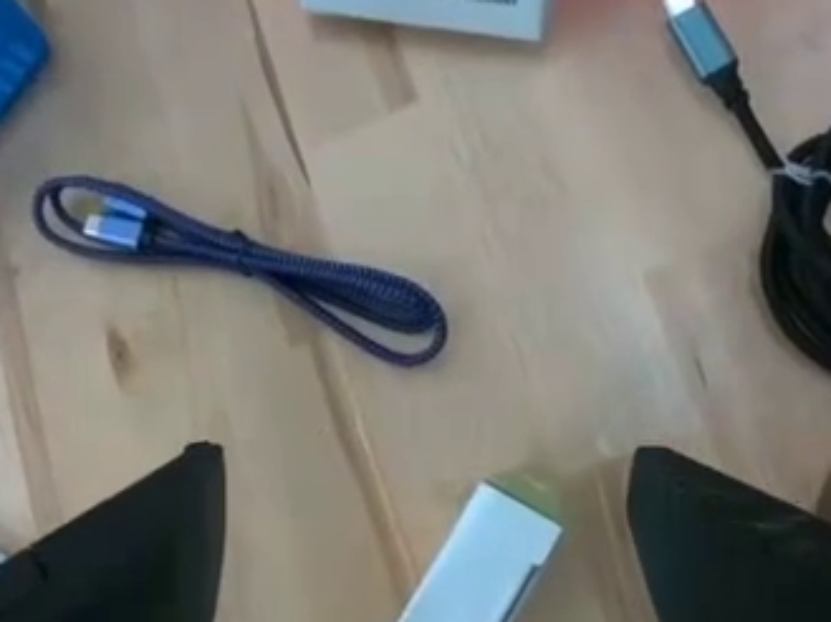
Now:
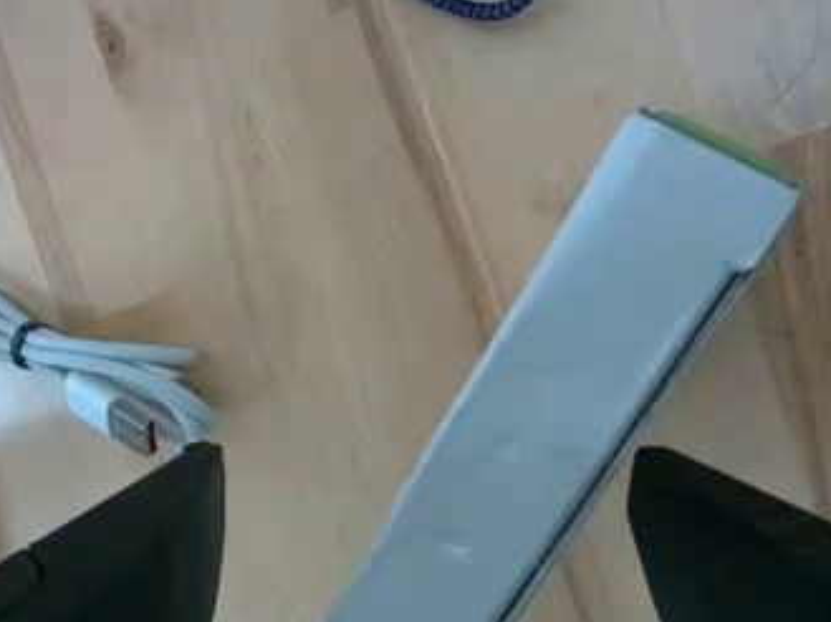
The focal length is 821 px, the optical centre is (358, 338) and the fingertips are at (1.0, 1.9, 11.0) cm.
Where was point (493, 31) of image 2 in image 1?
[409, 372]
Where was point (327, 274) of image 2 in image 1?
[278, 543]
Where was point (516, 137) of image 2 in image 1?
[423, 445]
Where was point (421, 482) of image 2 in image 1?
out of view
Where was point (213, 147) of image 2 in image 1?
[194, 434]
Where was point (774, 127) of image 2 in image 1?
[598, 450]
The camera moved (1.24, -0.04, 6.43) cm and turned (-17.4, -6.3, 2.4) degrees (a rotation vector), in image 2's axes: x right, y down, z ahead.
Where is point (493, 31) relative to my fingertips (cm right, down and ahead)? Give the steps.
Same point in image 1: (409, 372)
Lens distortion: small
Without the rotation = (409, 372) rotated by (17.4, 6.3, -2.4) degrees = (501, 112)
Shift in y = 112 - 31 = 81 px
Pixels from centre = 112 - 338 = -226 px
Depth = (focal length × move down - pixels from centre × move ahead) / shift = (821 × (-0.04) - (-226) × 6.43) / 81 = (-32.84 - (-1453.18)) / 81 = 1420.34 / 81 = 17.5 cm
Right of the camera = (x - centre x) × depth / focal length = (493 - 358) × 17.5 / 821 = 2.9 cm
Down from the camera = (y - centre y) × depth / focal length = (31 - 338) × 17.5 / 821 = -6.5 cm
Offset = (right, down, depth) - fingertips = (2.9, -6.5, 17.5) - (1.0, 1.9, 11.0) = (1.9, -8.4, 6.5) cm
Between the fingers? no
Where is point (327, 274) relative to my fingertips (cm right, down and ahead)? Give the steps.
Same point in image 1: (278, 543)
Lens distortion: small
Without the rotation = (278, 543) rotated by (17.4, 6.3, -2.4) degrees = (373, 290)
Shift in x = 373 - 327 = 46 px
Pixels from centre = 373 - 358 = 15 px
Depth = (focal length × move right - pixels from centre × move ahead) / shift = (821 × 1.24 - 15 × 6.43) / 46 = (1018.04 - 96.45) / 46 = 921.59 / 46 = 20.0 cm
Right of the camera = (x - centre x) × depth / focal length = (327 - 358) × 20.0 / 821 = -0.8 cm
Down from the camera = (y - centre y) × depth / focal length = (274 - 338) × 20.0 / 821 = -1.6 cm
Offset = (right, down, depth) - fingertips = (-0.8, -1.6, 20.0) - (1.0, 1.9, 11.0) = (-1.8, -3.5, 9.0) cm
Between the fingers? no
